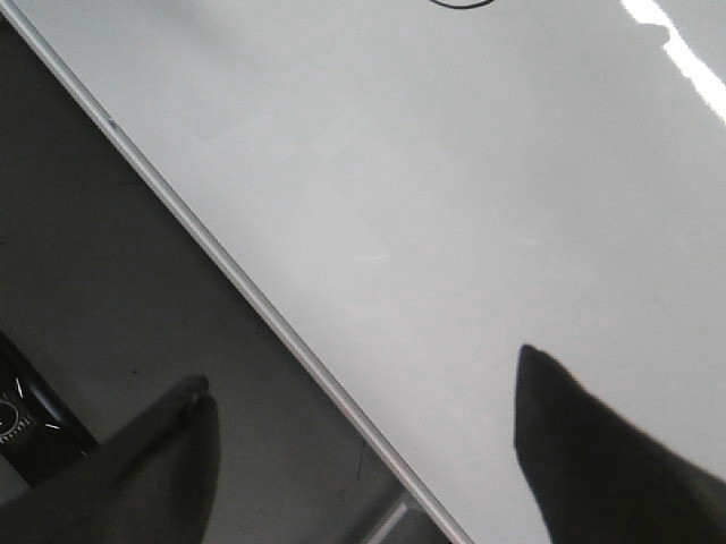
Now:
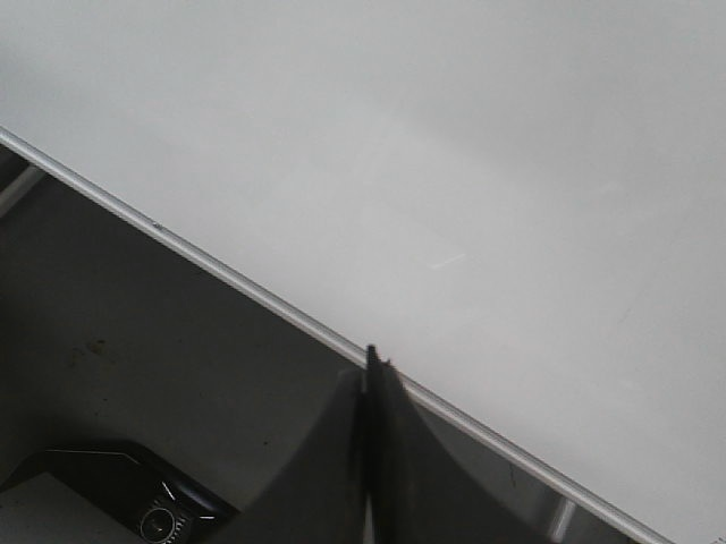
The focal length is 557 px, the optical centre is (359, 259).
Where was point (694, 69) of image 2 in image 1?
[645, 165]
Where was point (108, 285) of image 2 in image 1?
[21, 162]
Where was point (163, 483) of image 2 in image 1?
[17, 379]
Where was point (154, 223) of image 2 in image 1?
[110, 120]
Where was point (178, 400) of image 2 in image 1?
[58, 303]
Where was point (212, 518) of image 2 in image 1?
[57, 428]
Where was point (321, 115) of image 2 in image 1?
[316, 79]
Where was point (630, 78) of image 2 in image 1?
[592, 152]
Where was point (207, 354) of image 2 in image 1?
[103, 266]
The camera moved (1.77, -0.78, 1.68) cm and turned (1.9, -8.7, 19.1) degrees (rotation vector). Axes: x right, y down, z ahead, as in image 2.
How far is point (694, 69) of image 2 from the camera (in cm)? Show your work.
Match in image 1: (645, 165)
Lens distortion: small
Without the rotation = (645, 165) rotated by (-1.9, 8.7, -19.1) degrees = (708, 66)
Parallax in x = 708 - 694 = 14 px
Pixels from centre = 708 - 359 = 349 px
Depth = (focal length * move right - pixels from centre * move ahead) / parallax = (557 * 1.77 - 349 * 1.68) / 14 = (985.89 - 586.32) / 14 = 399.57 / 14 = 28.5 cm
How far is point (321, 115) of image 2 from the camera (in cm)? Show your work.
Match in image 1: (316, 79)
Lens distortion: small
Without the rotation = (316, 79) rotated by (-1.9, 8.7, -19.1) degrees = (347, 110)
Parallax in x = 347 - 321 = 26 px
Pixels from centre = 347 - 359 = -12 px
Depth = (focal length * move right - pixels from centre * move ahead) / parallax = (557 * 1.77 - (-12) * 1.68) / 26 = (985.89 - (-20.16)) / 26 = 1006.05 / 26 = 38.7 cm
